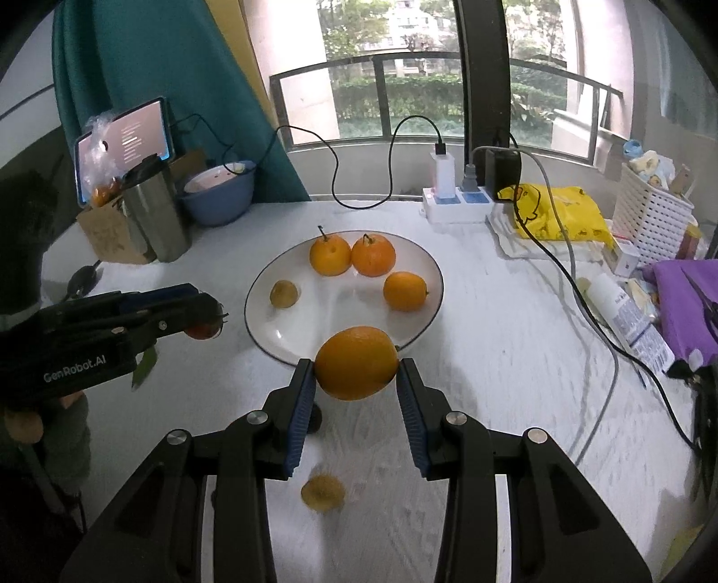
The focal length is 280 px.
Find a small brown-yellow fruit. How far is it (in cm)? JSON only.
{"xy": [285, 294], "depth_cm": 25.1}
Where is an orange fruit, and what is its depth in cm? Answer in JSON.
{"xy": [357, 361], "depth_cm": 10.4}
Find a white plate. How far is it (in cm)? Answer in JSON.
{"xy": [330, 304], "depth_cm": 25.8}
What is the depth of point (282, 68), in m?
1.446
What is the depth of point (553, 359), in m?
0.177
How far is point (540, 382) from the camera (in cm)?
16.6
